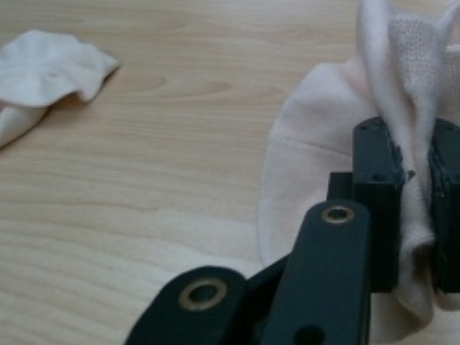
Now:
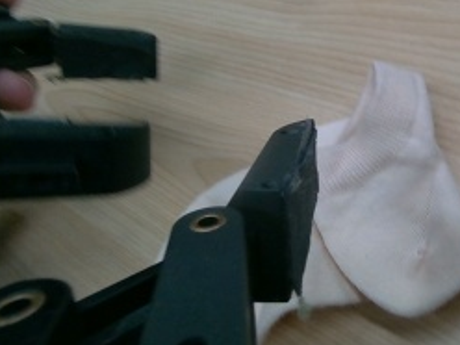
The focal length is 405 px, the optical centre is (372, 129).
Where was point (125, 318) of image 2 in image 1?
on the gripper
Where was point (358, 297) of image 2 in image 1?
out of view
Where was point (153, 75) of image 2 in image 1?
out of view
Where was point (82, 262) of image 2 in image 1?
out of view
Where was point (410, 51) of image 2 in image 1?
[0, 242]
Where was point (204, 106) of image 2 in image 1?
out of view
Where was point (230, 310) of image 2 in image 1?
on the gripper
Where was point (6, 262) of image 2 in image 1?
out of view
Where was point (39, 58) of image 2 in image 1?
out of view
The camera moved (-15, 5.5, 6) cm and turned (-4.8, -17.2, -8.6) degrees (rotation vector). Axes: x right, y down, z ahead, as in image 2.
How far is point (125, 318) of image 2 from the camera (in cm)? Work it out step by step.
Same point in image 1: it moves with the camera, so can't triangulate
Estimated depth ≈ 6.1 cm
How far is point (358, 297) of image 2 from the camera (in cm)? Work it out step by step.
Same point in image 1: out of view, so can't triangulate
Estimated depth ≈ 13.7 cm
